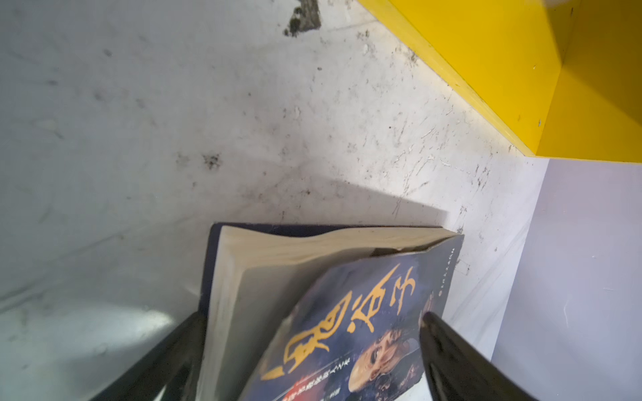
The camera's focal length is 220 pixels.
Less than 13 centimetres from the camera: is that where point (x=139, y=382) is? Yes.
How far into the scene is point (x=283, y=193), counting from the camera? About 10.8 centimetres.
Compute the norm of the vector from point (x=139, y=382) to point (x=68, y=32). About 9.0 centimetres.
